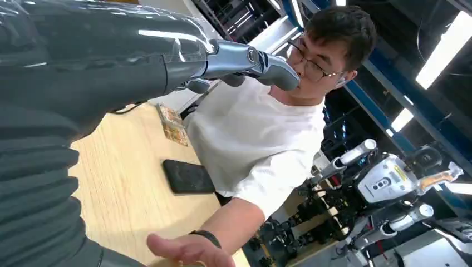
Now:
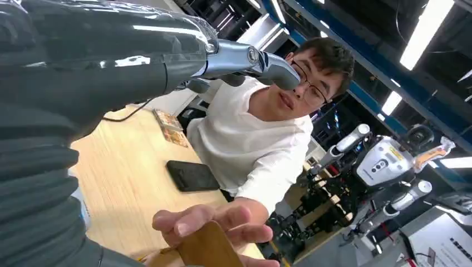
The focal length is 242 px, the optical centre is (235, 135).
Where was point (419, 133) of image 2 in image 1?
[427, 155]
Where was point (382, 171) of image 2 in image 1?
[384, 189]
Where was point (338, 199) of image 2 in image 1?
[335, 211]
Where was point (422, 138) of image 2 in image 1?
[429, 160]
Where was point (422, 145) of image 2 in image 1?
[428, 168]
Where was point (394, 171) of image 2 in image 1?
[396, 190]
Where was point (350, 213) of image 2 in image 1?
[347, 228]
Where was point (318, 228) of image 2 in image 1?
[312, 238]
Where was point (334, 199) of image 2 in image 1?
[331, 211]
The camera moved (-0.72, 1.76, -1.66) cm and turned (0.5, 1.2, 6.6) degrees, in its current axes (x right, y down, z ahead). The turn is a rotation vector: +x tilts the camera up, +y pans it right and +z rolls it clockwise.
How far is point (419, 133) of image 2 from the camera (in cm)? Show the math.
Match in image 1: (427, 155)
Lens distortion: small
Without the rotation = (427, 155) rotated by (-0.5, -1.2, -6.6) degrees = (420, 135)
Shift in y = 135 − 133 = 2 px, too small to triangulate
Depth by eye ≈ 184.5 cm
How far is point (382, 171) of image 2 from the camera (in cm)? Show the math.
Match in image 1: (384, 189)
Lens distortion: small
Without the rotation = (384, 189) rotated by (-0.5, -1.2, -6.6) degrees = (383, 173)
Shift in y = 173 − 171 = 2 px, too small to triangulate
Depth by eye ≈ 175.8 cm
